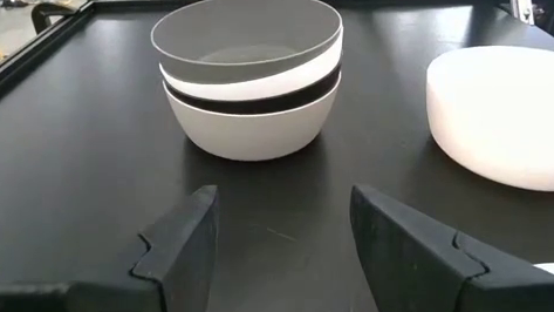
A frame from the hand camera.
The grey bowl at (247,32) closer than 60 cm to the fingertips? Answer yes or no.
yes
